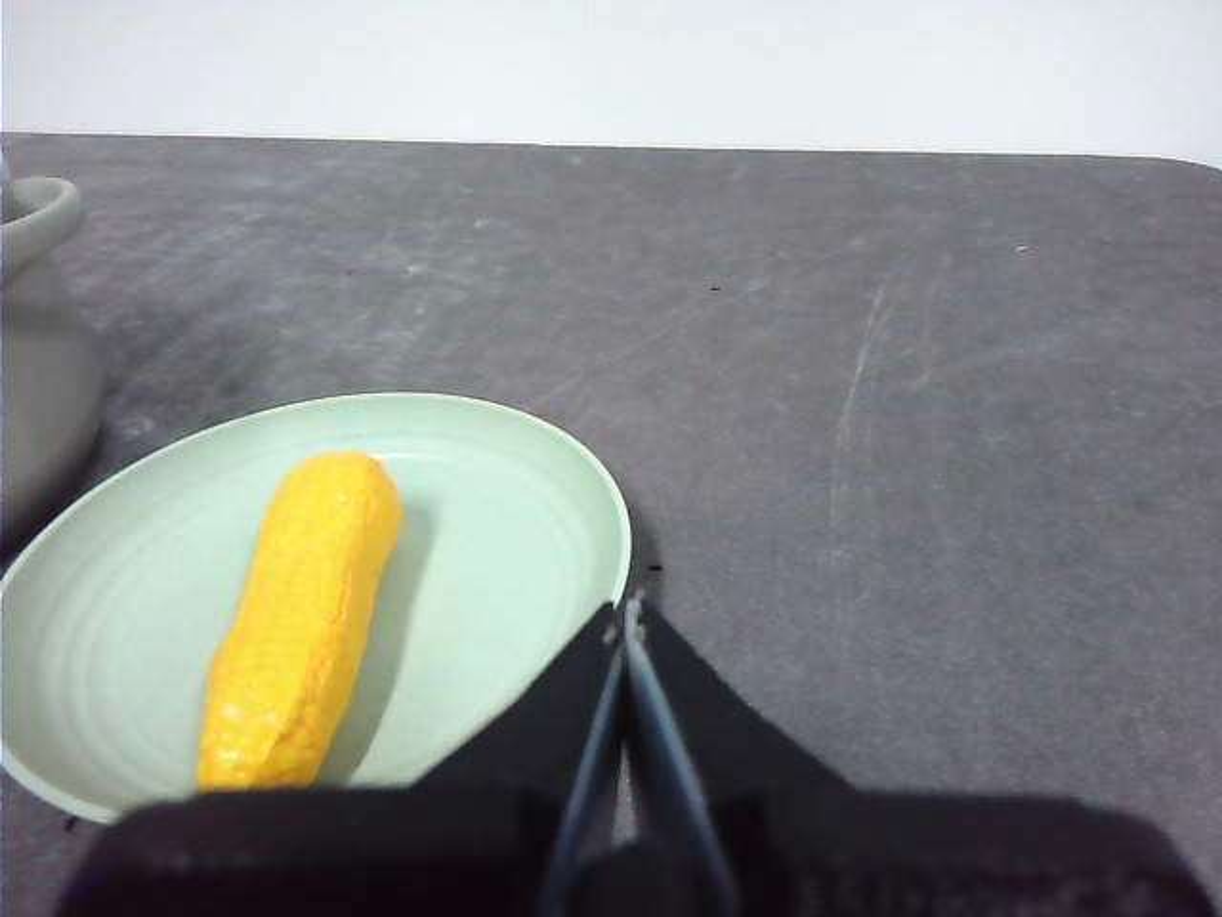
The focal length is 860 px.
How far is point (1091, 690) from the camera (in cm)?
26.2
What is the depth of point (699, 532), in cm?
32.5
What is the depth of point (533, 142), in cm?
75.6
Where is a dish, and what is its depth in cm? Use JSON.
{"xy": [518, 505], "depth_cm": 32.8}
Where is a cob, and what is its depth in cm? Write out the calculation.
Location: (302, 616)
Edges: (237, 606), (366, 649)
Apparent size = √((366 - 237)² + (649 - 606)²) = 136 px
Actual size ≈ 3.8 cm
Distance from the camera = focal length × actual size / apparent size = 860 × 3.8 / 136 = 24.0 cm
